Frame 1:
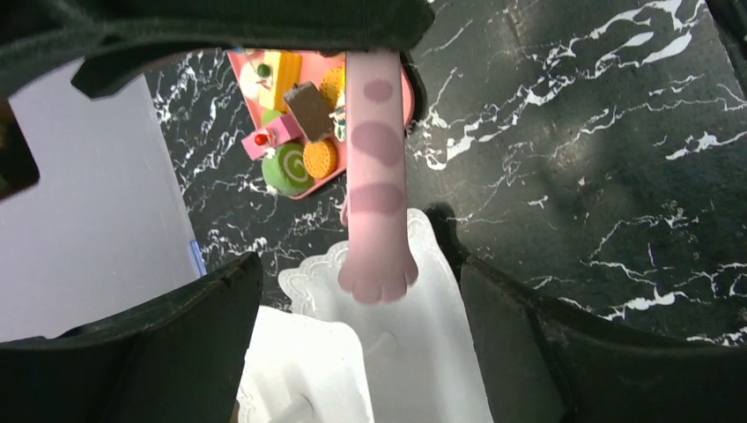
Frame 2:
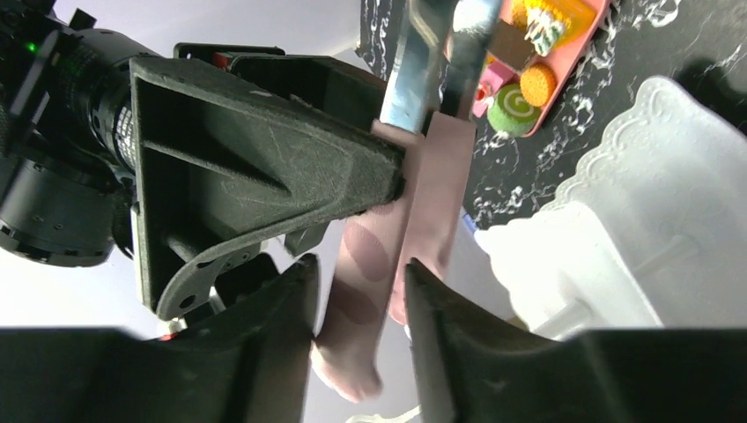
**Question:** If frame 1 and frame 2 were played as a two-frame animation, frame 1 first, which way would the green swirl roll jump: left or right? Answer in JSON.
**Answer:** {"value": "right"}

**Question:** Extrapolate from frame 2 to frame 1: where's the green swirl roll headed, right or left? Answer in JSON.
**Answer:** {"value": "left"}

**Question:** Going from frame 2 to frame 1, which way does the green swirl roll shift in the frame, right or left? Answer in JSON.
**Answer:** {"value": "left"}

